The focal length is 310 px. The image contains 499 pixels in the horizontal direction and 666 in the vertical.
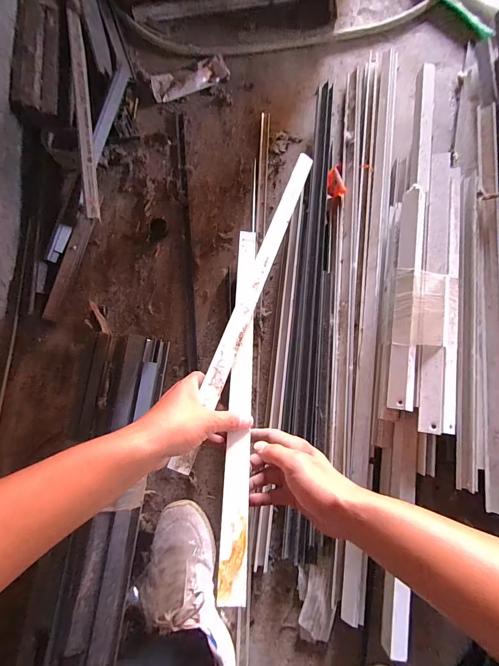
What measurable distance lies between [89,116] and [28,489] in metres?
0.71

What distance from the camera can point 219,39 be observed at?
0.81m

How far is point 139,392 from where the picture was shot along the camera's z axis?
1.653 feet

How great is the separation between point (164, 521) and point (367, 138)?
0.87 m

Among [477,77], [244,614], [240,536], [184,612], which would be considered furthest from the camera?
[477,77]

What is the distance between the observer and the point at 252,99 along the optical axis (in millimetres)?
760

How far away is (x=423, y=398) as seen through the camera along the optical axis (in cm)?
45.7

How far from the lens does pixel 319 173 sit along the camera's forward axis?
2.153ft

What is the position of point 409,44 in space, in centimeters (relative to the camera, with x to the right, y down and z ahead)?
(40.6, -72.9, 79.6)

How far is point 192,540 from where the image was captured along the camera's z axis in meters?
0.51

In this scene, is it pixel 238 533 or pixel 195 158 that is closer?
pixel 238 533

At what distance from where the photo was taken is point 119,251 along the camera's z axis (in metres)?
0.67

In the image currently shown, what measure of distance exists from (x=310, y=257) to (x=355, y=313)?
0.14 meters

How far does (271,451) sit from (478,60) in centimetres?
103.8

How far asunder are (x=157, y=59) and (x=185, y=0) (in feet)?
0.61

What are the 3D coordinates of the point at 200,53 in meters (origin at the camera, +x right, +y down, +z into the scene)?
(-0.124, -0.702, 0.791)

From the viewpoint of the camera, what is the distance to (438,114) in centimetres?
74.7

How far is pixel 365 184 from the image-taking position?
67.1 cm

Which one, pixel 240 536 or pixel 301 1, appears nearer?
pixel 240 536

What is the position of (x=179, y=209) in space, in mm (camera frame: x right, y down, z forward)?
(-151, -267, 679)

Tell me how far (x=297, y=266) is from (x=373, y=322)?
18.0cm

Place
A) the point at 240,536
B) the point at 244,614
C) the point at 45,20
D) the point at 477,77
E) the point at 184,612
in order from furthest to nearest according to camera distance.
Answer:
the point at 477,77 → the point at 45,20 → the point at 244,614 → the point at 184,612 → the point at 240,536
